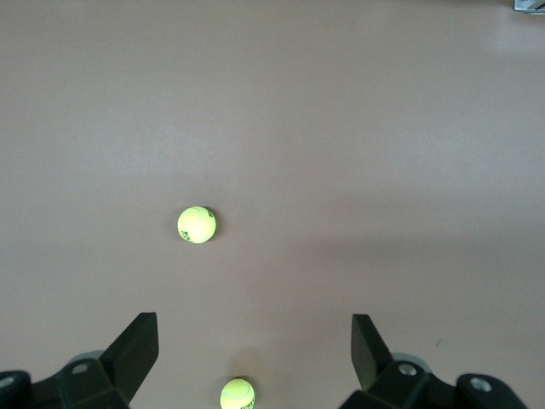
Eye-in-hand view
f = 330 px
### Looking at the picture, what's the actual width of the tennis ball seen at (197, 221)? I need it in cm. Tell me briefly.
Just about 6.7 centimetres.

